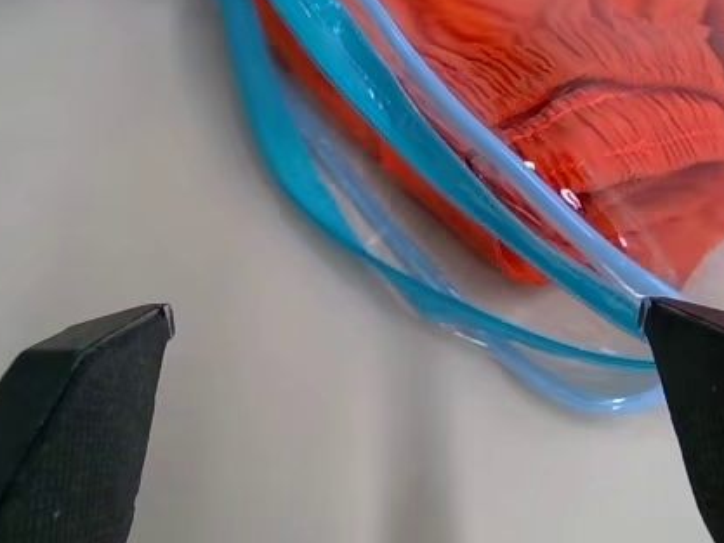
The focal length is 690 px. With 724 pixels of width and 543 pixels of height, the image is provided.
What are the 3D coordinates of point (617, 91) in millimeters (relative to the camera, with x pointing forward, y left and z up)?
(177, -67, 47)

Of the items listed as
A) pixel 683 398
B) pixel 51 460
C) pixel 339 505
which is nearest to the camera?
pixel 51 460

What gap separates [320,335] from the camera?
176 mm

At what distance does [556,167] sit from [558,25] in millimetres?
49

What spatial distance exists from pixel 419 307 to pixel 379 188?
0.036m

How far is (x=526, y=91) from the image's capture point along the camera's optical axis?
0.168 metres

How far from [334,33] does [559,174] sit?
0.066 metres

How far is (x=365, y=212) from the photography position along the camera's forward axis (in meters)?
0.190

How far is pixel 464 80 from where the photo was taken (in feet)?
0.575

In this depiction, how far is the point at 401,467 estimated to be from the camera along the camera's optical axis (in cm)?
16.5

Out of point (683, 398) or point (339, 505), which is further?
point (339, 505)

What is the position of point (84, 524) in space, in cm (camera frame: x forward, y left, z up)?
(7.2, 2.9, -2.6)

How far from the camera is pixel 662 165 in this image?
0.594ft

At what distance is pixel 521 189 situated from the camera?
15.1cm

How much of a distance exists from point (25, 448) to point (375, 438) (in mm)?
114

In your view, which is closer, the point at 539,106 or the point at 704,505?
the point at 704,505

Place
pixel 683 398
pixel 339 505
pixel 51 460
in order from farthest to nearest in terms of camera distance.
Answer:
pixel 339 505, pixel 683 398, pixel 51 460

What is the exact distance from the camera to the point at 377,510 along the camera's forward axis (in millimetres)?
159

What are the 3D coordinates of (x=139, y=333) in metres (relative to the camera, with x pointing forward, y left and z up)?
(0.091, 0.029, -0.008)

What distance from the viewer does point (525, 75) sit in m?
0.171

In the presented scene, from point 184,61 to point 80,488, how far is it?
0.545 ft

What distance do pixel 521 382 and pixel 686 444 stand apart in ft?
0.293
